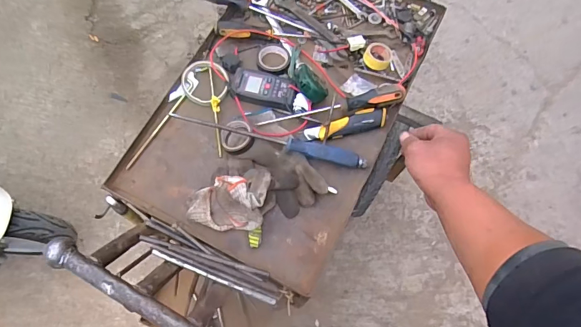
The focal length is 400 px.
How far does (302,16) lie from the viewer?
0.791 metres

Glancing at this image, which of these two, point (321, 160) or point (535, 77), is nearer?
point (321, 160)

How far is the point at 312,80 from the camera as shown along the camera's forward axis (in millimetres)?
676

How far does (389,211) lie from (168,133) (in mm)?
946

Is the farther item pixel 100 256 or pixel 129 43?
pixel 129 43

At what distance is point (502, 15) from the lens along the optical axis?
1.807 m

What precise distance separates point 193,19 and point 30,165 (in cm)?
86.8

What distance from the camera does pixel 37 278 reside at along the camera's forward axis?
1259 millimetres

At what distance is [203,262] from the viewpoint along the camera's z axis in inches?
22.13

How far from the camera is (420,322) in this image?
128.4cm

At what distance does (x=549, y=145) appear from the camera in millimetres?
1547

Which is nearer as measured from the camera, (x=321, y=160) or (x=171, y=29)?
(x=321, y=160)

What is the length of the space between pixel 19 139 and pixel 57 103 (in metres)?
0.193

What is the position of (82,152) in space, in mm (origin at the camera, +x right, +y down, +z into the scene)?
(-769, -40, 1443)

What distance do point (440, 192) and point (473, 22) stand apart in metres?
1.627

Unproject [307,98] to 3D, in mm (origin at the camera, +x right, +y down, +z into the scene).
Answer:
(28, -112, 694)

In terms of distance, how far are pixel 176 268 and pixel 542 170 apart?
4.739ft

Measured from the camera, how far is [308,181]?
639 millimetres

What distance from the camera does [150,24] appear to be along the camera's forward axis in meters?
1.715

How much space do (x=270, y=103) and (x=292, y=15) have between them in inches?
8.47

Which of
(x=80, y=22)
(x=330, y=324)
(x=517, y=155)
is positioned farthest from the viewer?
(x=80, y=22)

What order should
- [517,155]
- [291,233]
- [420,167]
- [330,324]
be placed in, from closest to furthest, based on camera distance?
[420,167] → [291,233] → [330,324] → [517,155]

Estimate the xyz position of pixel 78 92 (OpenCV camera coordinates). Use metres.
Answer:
(-0.843, -0.284, 1.556)
